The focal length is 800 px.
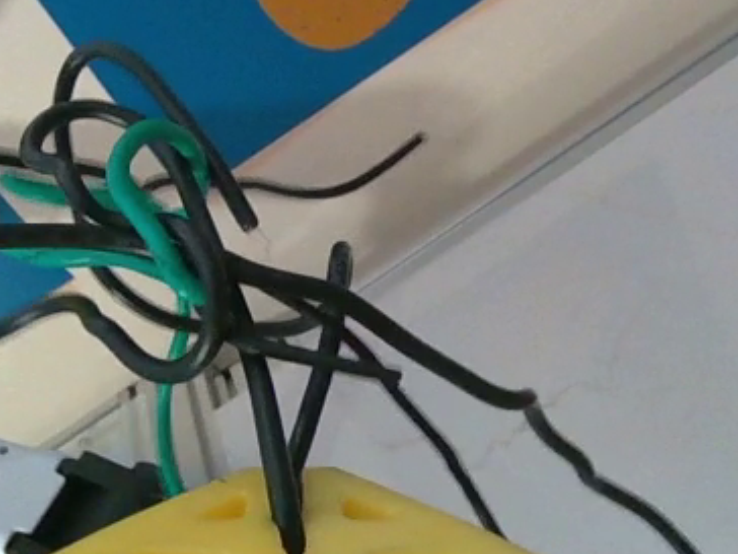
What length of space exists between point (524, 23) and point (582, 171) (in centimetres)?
15.5

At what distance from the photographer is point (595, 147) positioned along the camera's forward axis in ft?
2.312

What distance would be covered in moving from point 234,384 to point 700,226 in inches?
15.25

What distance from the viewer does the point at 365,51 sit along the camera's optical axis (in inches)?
26.85

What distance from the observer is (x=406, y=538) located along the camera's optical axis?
0.250ft

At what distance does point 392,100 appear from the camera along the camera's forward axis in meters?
0.711

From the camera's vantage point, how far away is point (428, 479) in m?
0.511

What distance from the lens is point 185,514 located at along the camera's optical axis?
0.080 m

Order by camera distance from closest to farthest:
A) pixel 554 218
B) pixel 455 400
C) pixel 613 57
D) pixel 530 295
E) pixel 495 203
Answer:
pixel 455 400, pixel 530 295, pixel 554 218, pixel 495 203, pixel 613 57

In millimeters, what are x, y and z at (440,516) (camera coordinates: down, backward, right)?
(24, -82, 7)

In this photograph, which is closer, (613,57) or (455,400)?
(455,400)

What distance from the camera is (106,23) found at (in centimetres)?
59.5

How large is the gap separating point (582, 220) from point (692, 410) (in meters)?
0.200

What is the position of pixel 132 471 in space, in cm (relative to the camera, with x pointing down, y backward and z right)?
(10.7, -43.4, -13.0)

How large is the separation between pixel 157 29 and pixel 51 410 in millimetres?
372

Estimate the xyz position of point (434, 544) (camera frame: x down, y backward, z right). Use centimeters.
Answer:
(2.4, -7.5, 0.6)

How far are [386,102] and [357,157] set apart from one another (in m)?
0.056

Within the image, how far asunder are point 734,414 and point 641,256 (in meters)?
0.147

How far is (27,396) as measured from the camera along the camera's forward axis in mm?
721

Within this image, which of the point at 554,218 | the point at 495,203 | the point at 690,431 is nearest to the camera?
the point at 690,431

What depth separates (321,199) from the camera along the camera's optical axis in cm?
73.3

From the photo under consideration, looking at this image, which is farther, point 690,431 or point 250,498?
point 690,431
